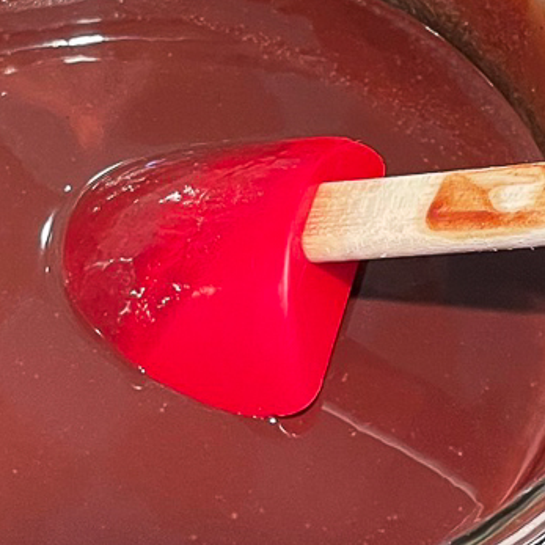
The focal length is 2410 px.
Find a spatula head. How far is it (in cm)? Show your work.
Location: (217, 270)
Opposite edges: (66, 233), (346, 302)
Size in the image = sqrt((346 - 66)^2 + (302 - 233)^2) = 288 px
Physical size: about 5.3 cm
Depth = focal length * physical size / size in the image = 2410 * 5.3 / 288 = 44.4 cm
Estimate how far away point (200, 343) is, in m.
0.44
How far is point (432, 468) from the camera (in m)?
0.44
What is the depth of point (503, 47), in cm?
50.4
